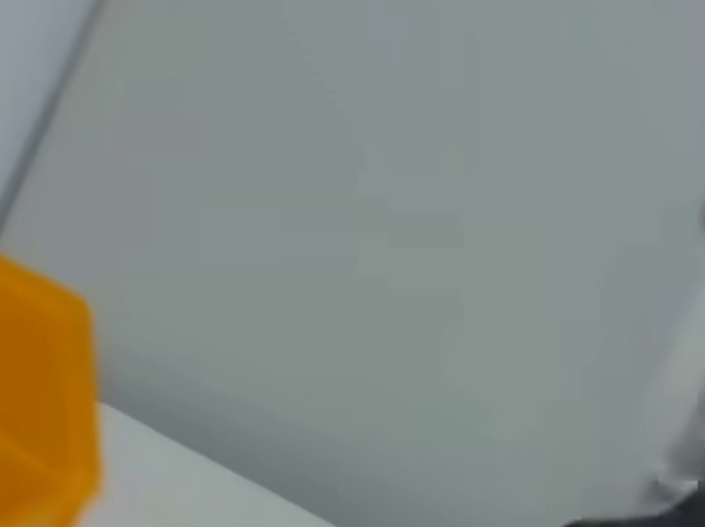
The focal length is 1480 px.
Depth to pixel (227, 440), please. Give it in cm. Leave out the unit.
Answer: 89.8
What depth would a depth sensor at the camera report for pixel (271, 134), in cm? Leave out the unit.
Answer: 87.6
Give me the depth of pixel (241, 127). Give it in cm. Leave out the unit.
Answer: 87.8
dist pixel (241, 127) to pixel (271, 134), in cm? Leave out the unit.
Answer: 1.8
Looking at this photo, what's the depth of pixel (227, 64), in cm? Leave out the unit.
Answer: 87.5
